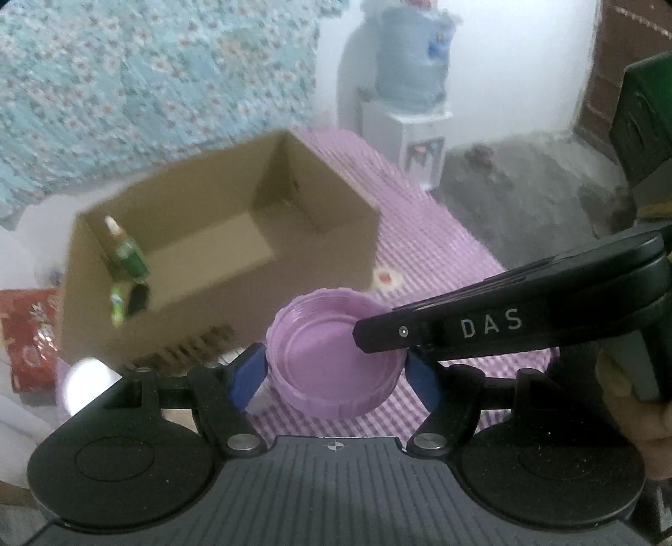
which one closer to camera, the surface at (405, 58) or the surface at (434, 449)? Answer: The surface at (434, 449)
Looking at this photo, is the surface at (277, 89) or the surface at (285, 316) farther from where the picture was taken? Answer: The surface at (277, 89)
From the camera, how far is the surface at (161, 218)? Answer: About 36.3 cm
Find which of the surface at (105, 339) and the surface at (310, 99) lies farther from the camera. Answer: The surface at (310, 99)
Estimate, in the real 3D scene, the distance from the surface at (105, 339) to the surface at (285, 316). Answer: About 16.3 cm
